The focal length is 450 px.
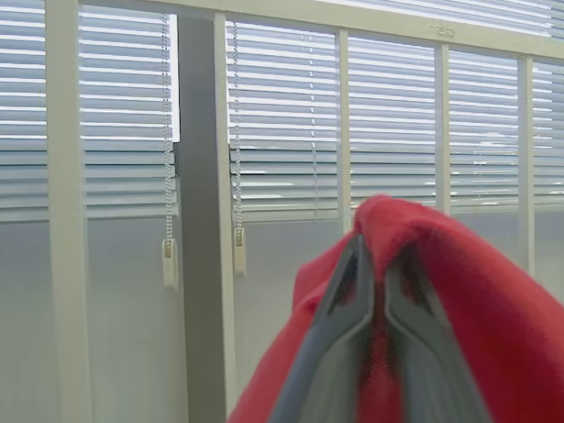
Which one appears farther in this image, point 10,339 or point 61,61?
point 10,339

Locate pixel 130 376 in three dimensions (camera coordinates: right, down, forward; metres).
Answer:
(-0.232, 0.259, 0.747)

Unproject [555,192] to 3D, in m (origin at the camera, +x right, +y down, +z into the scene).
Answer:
(0.606, -0.043, 0.903)

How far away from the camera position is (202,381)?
711 millimetres

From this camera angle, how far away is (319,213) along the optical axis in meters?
0.780

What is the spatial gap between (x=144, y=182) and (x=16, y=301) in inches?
9.57

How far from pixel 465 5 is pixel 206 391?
34.87 inches

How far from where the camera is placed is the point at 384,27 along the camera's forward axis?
2.262 ft

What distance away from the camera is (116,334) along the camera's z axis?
739mm

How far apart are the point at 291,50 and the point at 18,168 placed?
1.466ft

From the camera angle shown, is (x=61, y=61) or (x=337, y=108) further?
(x=337, y=108)

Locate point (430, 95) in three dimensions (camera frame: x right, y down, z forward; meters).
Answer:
(0.281, -0.220, 0.811)

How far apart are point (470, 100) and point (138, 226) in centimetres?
64.4

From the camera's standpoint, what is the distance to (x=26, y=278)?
2.308 ft

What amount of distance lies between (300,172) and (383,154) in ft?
0.536

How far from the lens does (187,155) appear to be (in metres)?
0.723

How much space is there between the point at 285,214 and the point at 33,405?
0.455 meters

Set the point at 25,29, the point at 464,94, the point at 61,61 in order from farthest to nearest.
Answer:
the point at 464,94, the point at 25,29, the point at 61,61

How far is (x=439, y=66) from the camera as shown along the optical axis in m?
0.782

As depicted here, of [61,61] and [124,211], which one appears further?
[124,211]

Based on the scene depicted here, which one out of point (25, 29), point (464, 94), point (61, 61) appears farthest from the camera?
point (464, 94)

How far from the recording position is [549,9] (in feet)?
3.005

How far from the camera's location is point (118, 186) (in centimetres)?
72.2
